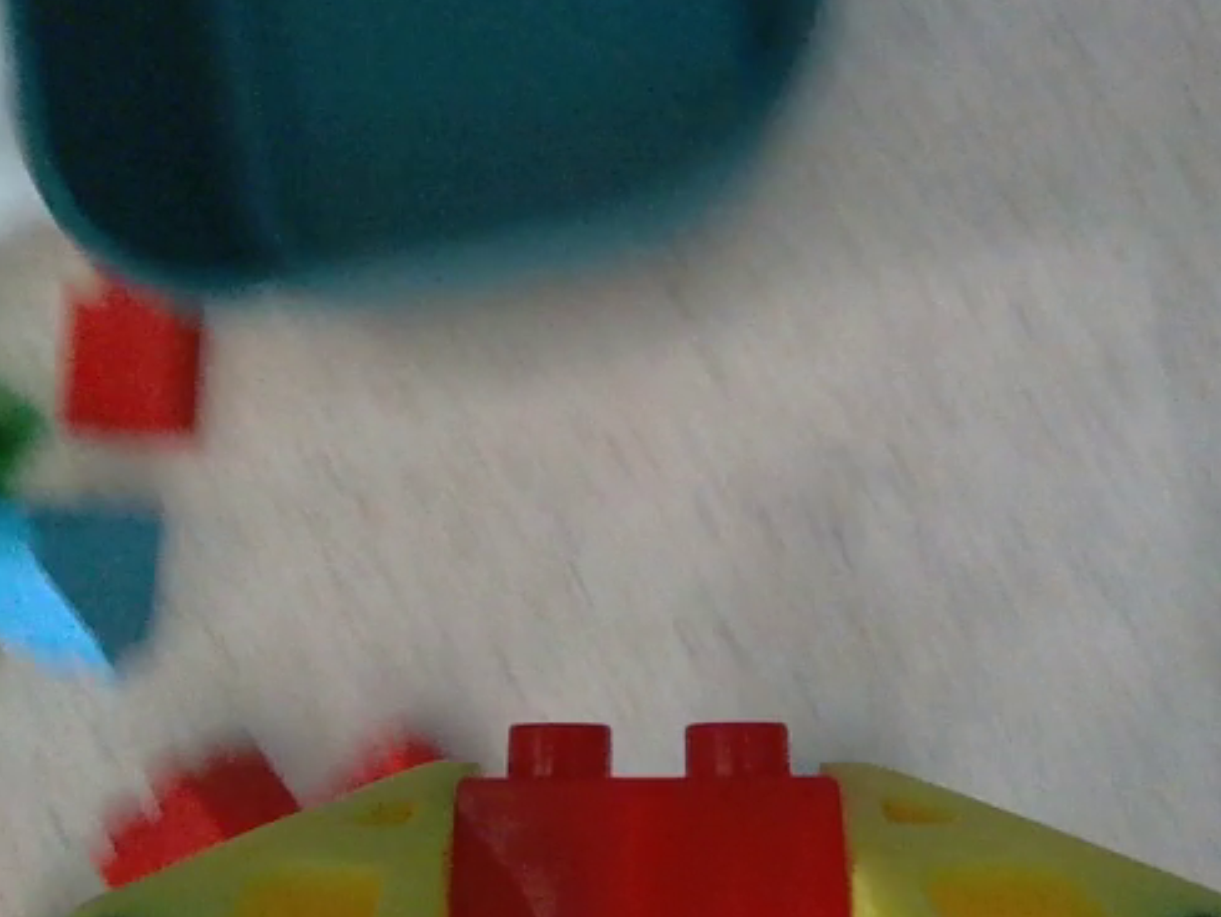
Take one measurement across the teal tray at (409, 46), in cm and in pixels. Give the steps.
True size ≈ 15.5 cm
Opposite edges: (11, 74), (796, 74)
Apparent size = 796 - 11 = 785 px
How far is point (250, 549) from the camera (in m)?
0.26
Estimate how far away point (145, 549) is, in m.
0.25
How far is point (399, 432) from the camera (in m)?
0.25
